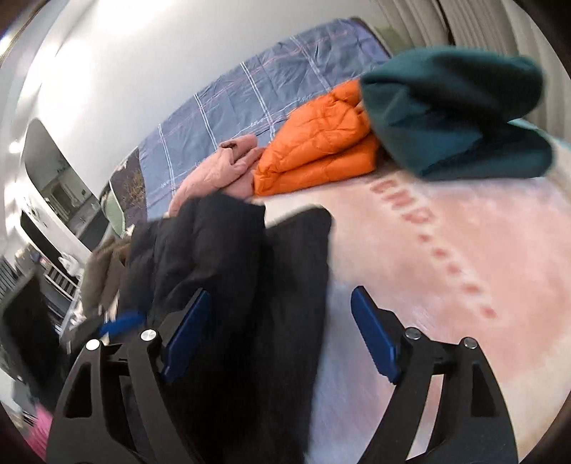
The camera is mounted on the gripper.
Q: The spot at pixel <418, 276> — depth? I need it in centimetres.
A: 14.7
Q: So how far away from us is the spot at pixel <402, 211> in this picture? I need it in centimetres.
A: 19.7
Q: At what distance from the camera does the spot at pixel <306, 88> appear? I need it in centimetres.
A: 84.8
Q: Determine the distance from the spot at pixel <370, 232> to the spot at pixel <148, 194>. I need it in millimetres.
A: 1318
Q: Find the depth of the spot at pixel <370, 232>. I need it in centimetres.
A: 20.6
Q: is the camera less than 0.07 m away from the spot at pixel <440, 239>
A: no
